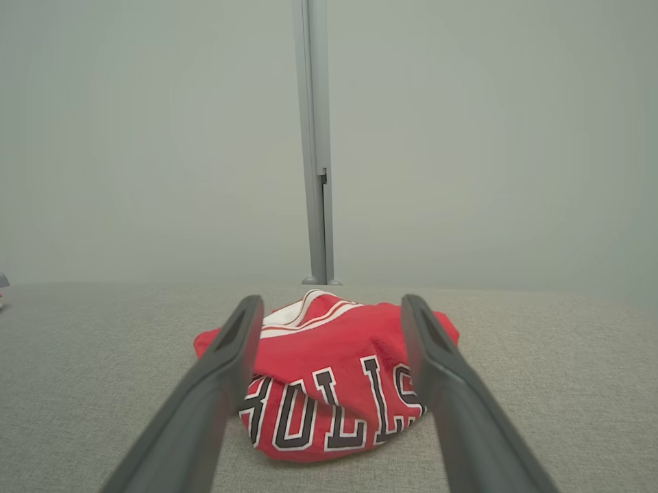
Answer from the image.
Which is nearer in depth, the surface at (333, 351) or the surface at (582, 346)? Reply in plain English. The surface at (333, 351) is closer.
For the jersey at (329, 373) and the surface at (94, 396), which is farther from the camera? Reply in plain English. Probably the surface at (94, 396).
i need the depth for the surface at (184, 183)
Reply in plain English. Looks like 79.1 centimetres.
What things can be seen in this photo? A crumpled piece of cloth, two gripper fingers, a grey surface, a pale wall and a vertical metal post.
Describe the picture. A gripper's two dark fingers reach toward a crumpled red cloth with lettering on a grey surface, in front of a pale wall with a metal post.
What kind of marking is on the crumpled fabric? Black letters with white outlines
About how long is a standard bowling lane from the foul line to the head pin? About 60 feet (18 metres)
